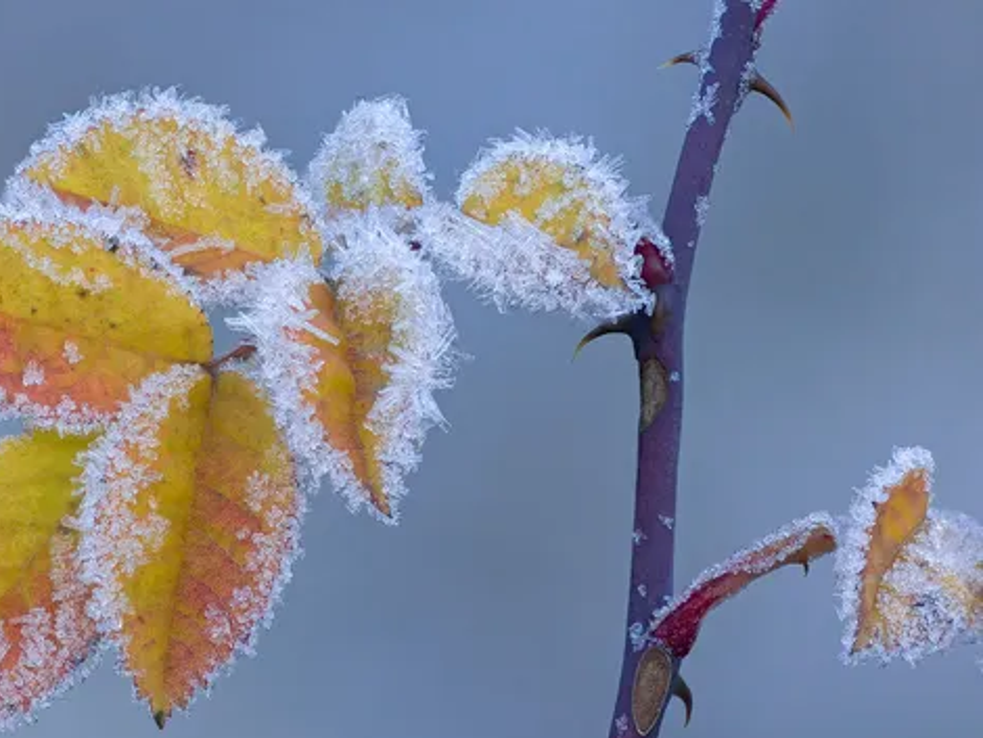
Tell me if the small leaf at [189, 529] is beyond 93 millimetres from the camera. yes
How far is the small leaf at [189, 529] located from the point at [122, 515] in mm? 6 millimetres
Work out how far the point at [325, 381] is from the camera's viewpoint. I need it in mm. 139 millimetres
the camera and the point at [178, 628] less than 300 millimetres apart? yes
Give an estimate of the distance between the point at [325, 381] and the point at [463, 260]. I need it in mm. 19 millimetres
